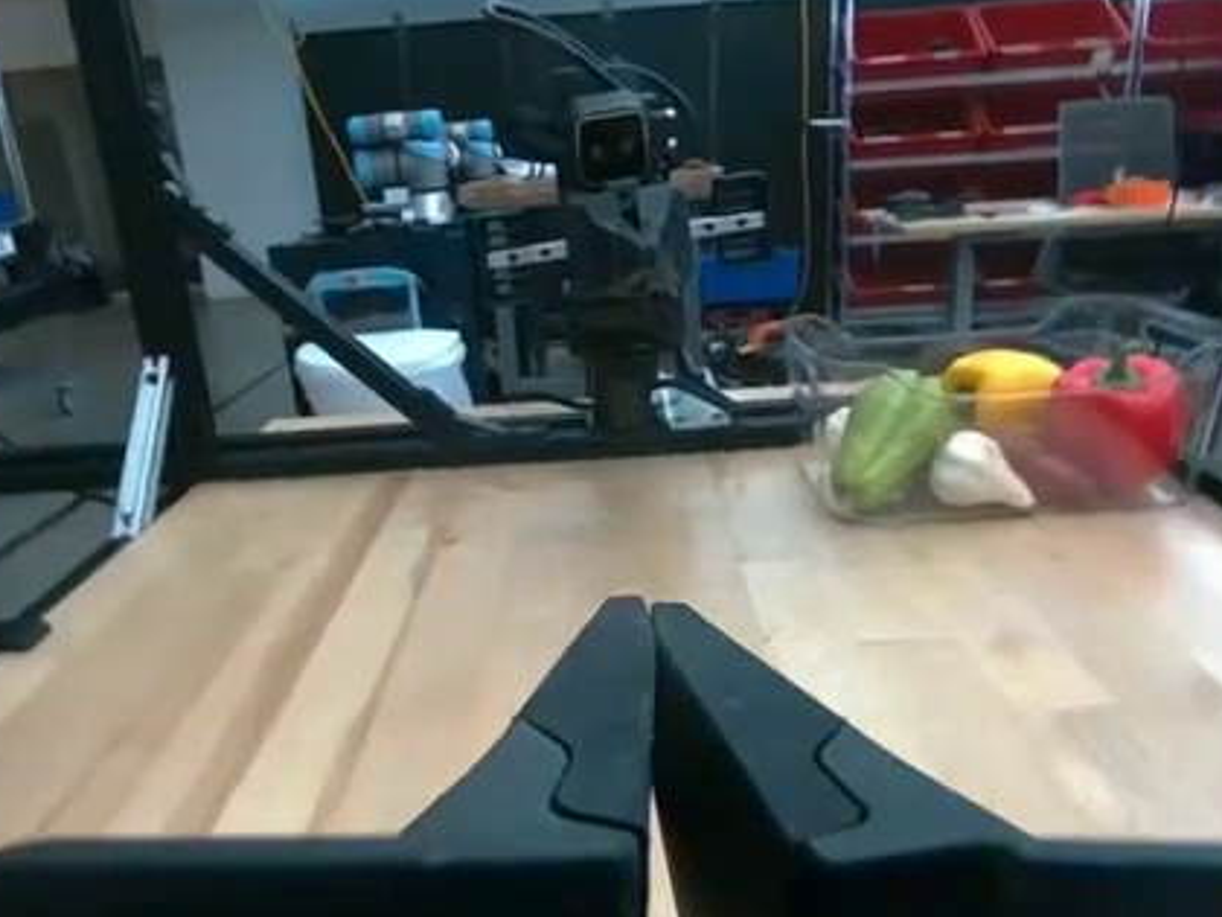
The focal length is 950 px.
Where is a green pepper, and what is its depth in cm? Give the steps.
Pixel: (900, 423)
Edge pixels: (839, 493), (933, 378)
Span in pixels = √((933 - 839)² + (493 - 378)²) = 149 px
Actual span ≈ 9.6 cm
Depth = focal length × actual span / span in pixels = 950 × 9.6 / 149 = 61.2 cm
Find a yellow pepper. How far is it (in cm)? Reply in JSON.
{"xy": [1005, 379], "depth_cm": 65.1}
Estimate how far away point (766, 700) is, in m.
0.080
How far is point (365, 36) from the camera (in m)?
4.014
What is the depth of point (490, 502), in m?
0.688
